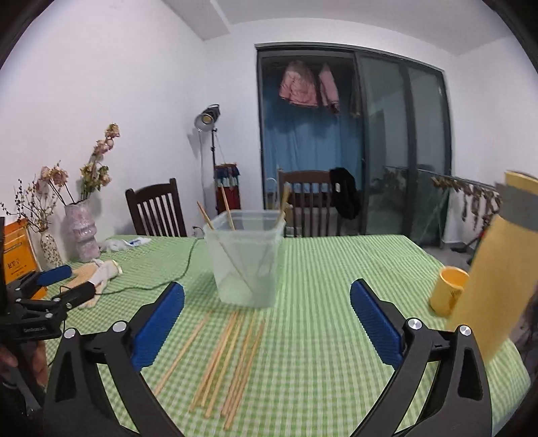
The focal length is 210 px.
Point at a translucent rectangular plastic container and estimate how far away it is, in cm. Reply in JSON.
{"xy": [243, 255], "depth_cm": 37.9}
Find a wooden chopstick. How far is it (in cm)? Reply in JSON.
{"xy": [204, 320], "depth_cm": 37.3}
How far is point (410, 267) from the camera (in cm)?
49.1
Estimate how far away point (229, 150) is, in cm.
187.9
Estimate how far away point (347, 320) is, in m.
0.351
